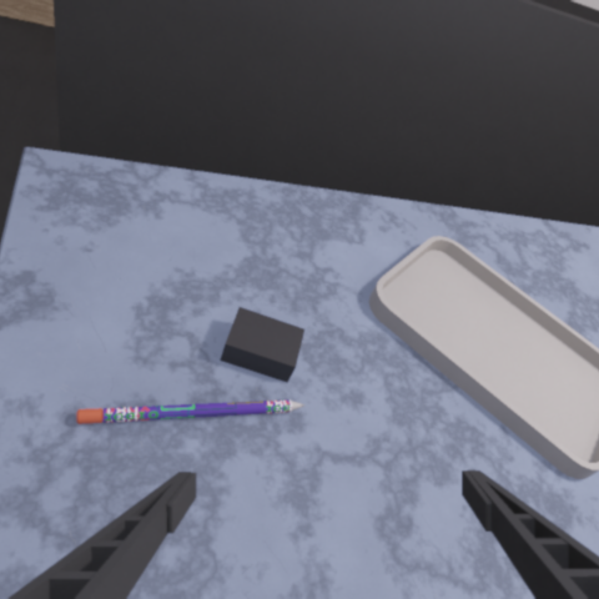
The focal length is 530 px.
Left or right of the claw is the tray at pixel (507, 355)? right
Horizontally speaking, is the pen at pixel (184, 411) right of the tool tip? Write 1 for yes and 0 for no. 0
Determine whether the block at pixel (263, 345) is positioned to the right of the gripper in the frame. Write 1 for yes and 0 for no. 0
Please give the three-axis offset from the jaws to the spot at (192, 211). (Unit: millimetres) left 115 mm, up 119 mm and forward 306 mm
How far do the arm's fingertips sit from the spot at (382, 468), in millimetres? 217 mm
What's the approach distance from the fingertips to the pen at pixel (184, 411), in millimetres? 176 mm
